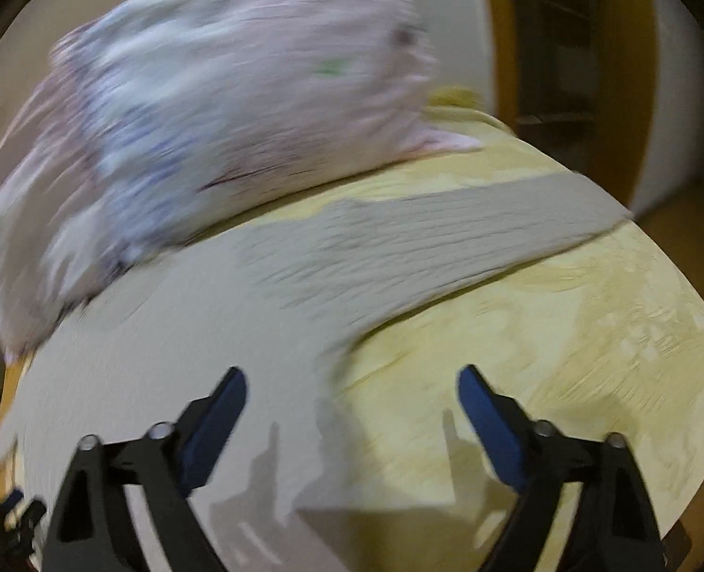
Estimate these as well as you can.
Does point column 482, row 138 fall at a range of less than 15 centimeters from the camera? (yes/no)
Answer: no
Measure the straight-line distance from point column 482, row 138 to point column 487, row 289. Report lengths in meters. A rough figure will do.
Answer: Roughly 0.27 meters in a straight line.
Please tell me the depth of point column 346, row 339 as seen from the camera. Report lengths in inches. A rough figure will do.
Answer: 7 inches, roughly.
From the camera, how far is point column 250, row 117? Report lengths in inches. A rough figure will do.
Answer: About 10 inches.
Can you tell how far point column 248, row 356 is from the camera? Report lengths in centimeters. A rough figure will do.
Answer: It's about 18 centimeters away.
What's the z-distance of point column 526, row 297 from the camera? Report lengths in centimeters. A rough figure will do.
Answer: I'd estimate 17 centimeters.
